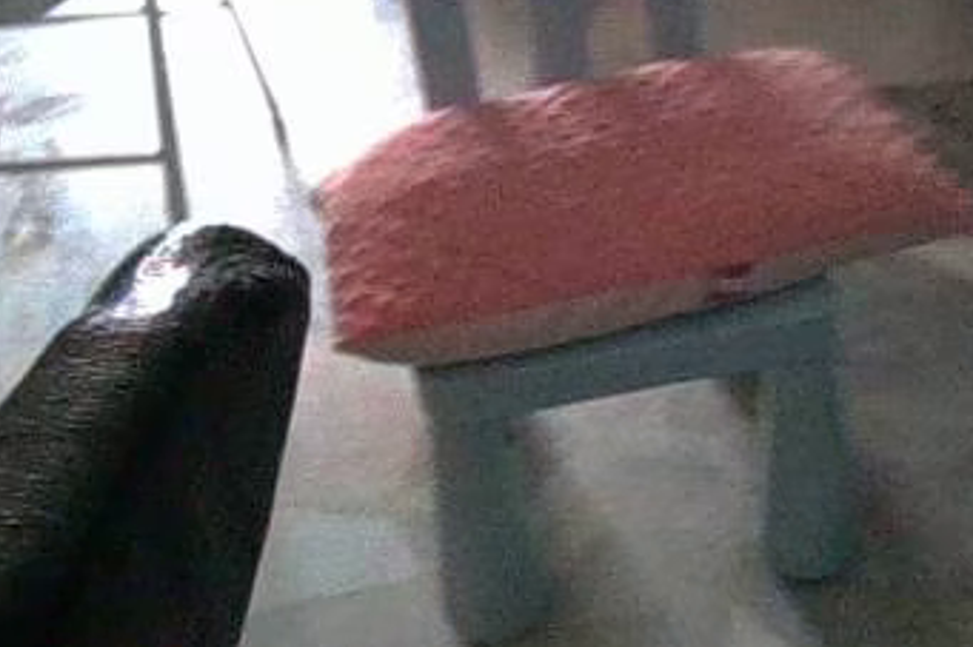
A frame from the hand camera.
Question: I'm curious how long the pillow at [566, 212] is. Give it in centimeters. Round it.
Answer: 40 cm

